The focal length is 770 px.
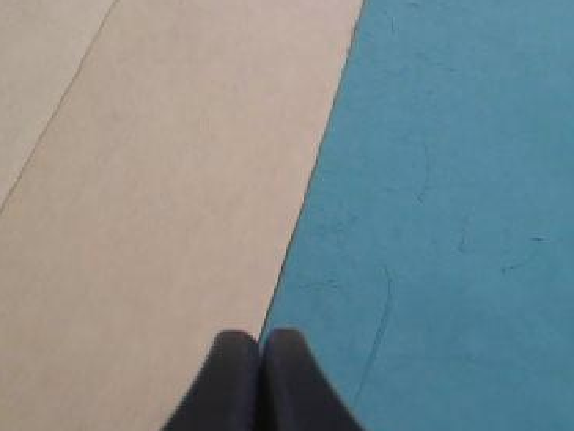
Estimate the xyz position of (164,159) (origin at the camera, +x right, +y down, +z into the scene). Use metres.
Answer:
(-0.044, -0.020, 0.276)

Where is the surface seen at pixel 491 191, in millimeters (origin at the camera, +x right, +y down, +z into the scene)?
(76, -9, 293)

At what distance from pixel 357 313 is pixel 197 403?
0.173m

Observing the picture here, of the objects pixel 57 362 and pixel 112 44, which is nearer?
pixel 57 362

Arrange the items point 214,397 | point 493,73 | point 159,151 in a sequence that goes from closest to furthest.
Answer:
point 214,397 < point 159,151 < point 493,73

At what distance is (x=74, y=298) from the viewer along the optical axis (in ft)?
0.807

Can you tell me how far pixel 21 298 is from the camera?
9.65 inches

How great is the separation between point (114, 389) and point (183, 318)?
30mm

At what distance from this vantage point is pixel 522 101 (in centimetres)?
31.6

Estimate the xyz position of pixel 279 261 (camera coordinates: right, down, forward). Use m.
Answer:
(-0.003, 0.016, 0.266)

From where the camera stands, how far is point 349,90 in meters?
0.309

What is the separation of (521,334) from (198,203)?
4.61 inches

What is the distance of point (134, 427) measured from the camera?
231 mm

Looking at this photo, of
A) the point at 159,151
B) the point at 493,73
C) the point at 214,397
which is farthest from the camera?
the point at 493,73

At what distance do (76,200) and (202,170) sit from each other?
1.77 inches

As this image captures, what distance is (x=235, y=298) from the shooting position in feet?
0.833

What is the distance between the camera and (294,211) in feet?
0.908

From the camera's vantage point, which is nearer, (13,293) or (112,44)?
(13,293)

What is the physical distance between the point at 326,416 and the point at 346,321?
0.556 feet

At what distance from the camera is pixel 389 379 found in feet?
0.833

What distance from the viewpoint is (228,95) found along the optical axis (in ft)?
0.963

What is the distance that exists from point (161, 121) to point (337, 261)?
0.082m

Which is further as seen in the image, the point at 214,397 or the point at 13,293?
the point at 13,293
